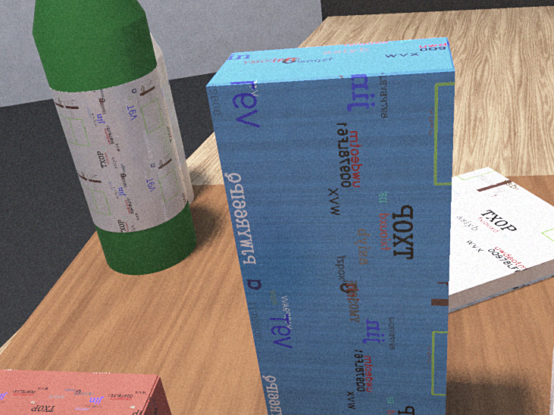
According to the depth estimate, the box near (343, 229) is 24.9cm from the camera.
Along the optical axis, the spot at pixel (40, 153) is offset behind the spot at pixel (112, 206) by 232.5cm.
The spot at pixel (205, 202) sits 55.5cm from the camera.
